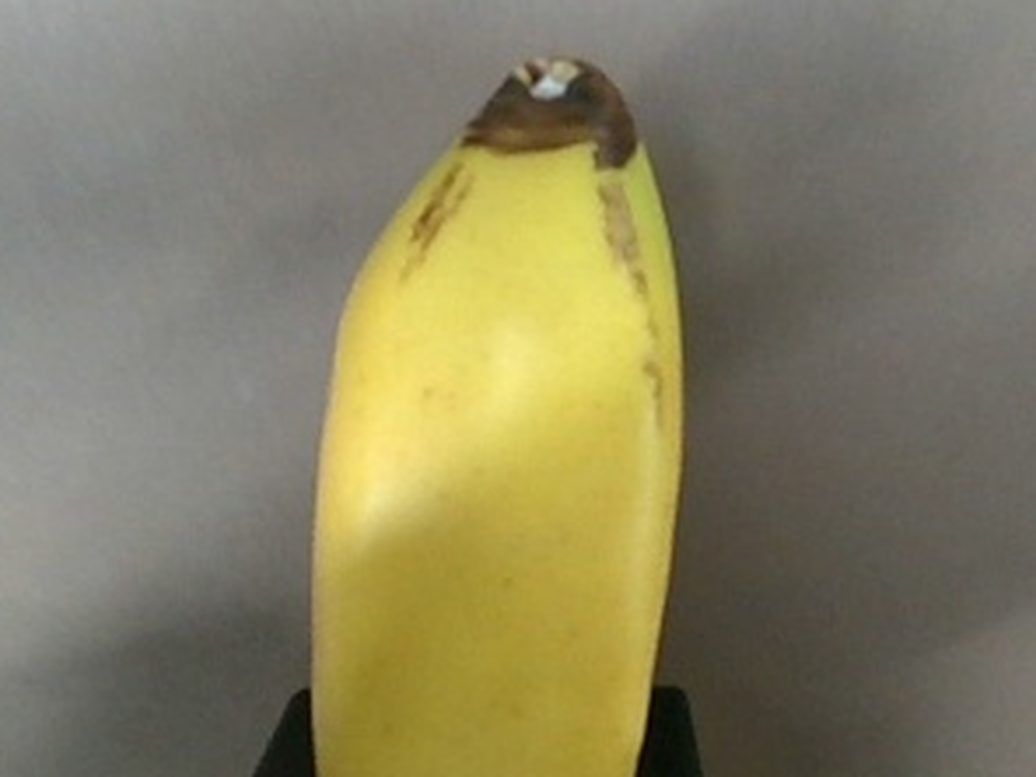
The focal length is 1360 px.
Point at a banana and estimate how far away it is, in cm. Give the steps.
Position in the image: (498, 488)
Opposite edges: (316, 560), (662, 583)
Size in pixels = √((662 - 316)² + (583 - 560)²) = 347 px
Actual size ≈ 3.4 cm
Depth = focal length · actual size / size in pixels = 1360 · 3.4 / 347 = 13.3 cm
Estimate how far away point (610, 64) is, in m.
0.154
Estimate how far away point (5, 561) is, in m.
0.161
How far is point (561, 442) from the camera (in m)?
0.127
